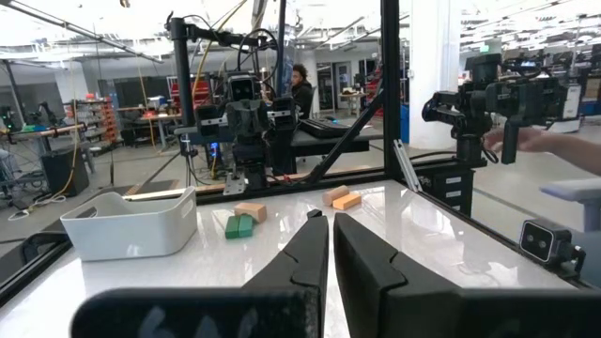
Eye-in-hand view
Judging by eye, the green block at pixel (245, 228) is 17.9 inches from the camera.
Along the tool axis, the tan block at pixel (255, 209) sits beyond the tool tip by 13.5 inches.
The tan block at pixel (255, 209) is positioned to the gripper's left.
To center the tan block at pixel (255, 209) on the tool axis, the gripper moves 3.4 inches to the left and 6.6 inches down.
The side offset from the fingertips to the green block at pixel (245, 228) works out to 3.8 inches to the left.
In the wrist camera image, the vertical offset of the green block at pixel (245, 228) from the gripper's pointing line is 7.1 inches down.
